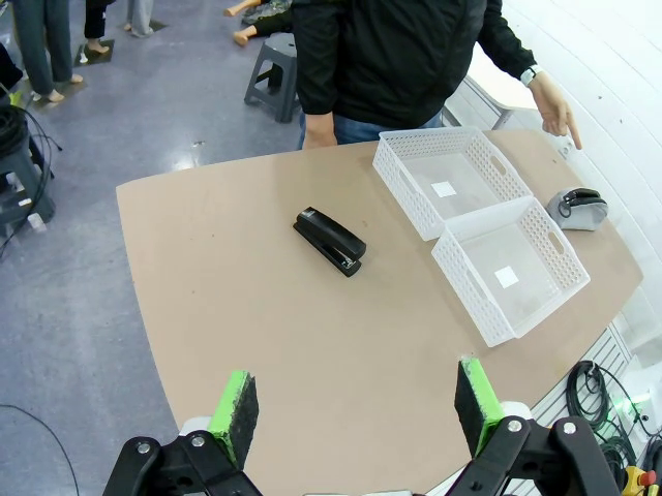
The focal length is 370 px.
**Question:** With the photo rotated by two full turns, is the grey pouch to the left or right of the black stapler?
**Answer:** right

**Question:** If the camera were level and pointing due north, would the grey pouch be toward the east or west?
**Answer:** east

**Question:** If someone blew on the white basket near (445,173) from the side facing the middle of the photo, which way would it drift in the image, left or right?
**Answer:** right

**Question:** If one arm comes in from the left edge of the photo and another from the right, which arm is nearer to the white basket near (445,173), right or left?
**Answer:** right

